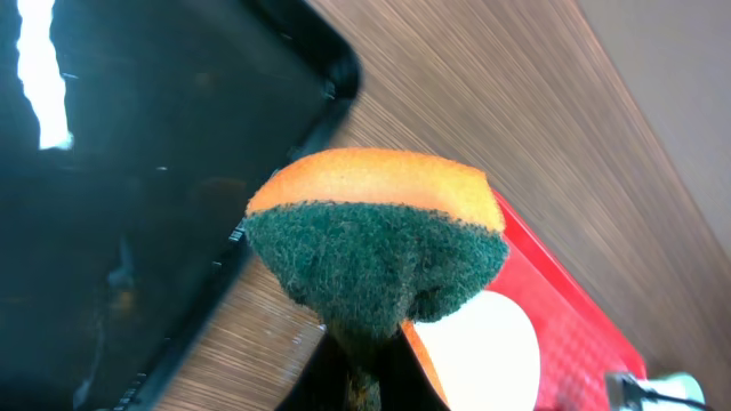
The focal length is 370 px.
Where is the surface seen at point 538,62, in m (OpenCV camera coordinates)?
(0.168, -0.141, 0.358)

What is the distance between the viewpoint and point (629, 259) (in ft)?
1.47

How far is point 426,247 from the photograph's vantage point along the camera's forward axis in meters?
0.07

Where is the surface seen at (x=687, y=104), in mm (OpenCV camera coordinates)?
(365, -116, 417)

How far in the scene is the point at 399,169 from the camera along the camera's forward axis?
2.98 inches

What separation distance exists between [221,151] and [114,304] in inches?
4.09

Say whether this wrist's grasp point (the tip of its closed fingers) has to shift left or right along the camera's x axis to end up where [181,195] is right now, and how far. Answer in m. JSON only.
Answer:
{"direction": "left", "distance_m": 0.107}

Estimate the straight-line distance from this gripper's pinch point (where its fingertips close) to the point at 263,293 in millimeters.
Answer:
166

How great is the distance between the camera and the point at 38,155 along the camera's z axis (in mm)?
186

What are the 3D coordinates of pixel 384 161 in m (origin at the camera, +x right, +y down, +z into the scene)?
(0.004, -0.009, 0.077)

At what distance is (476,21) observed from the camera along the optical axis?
320mm

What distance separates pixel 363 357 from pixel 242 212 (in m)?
0.17

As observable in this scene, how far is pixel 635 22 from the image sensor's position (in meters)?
0.37

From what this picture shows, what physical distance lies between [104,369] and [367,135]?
21.7 cm

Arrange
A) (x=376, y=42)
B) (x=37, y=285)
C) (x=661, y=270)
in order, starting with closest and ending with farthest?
(x=37, y=285) < (x=376, y=42) < (x=661, y=270)

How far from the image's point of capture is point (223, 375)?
235 mm

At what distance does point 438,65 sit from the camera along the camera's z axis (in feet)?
0.99

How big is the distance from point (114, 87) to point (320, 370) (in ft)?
0.68

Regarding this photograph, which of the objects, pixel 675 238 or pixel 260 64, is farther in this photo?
pixel 675 238

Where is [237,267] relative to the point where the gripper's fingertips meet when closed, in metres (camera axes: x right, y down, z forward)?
(-0.071, 0.000, 0.111)

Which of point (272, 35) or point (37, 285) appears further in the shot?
point (272, 35)

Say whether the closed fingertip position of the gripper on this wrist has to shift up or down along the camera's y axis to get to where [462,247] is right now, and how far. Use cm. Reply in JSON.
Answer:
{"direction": "up", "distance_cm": 2.6}

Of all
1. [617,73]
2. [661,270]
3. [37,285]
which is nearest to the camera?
[37,285]

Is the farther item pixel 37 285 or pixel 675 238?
pixel 675 238

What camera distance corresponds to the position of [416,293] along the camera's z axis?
82 millimetres

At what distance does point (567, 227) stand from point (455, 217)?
374 millimetres

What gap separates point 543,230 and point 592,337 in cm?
15.3
